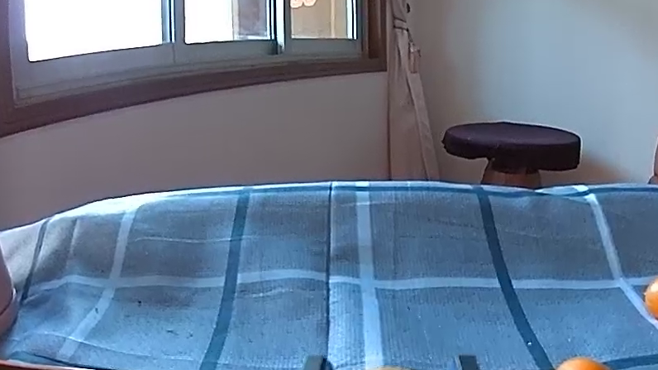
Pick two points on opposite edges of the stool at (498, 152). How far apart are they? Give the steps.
Actual size ≈ 57.7 cm
Edge pixels: (443, 146), (579, 161)
Size in the image = √((579 − 443)² + (161 − 146)²) = 137 px
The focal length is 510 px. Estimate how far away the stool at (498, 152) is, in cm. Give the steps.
Depth = focal length × actual size / size in the image = 510 × 57.7 / 137 = 214.8 cm
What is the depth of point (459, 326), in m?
0.33
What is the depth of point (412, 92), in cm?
234.2
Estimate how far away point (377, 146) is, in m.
2.39
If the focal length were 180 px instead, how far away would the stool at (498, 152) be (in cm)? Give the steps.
Depth = focal length × actual size / size in the image = 180 × 57.7 / 137 = 75.8 cm
